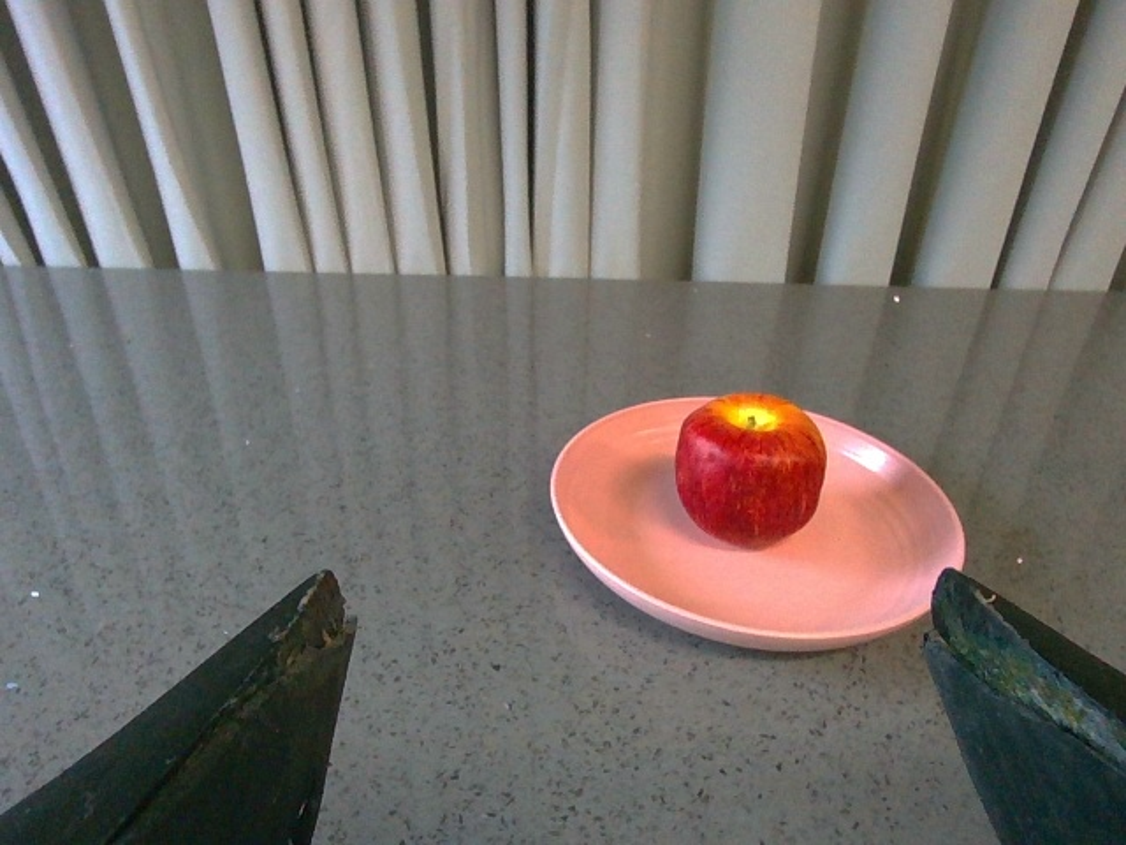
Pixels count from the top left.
Between the plate at (847, 583) and the apple at (750, 469), the distance is 75 mm.
The real width of the apple at (750, 469) is roughly 67 mm.
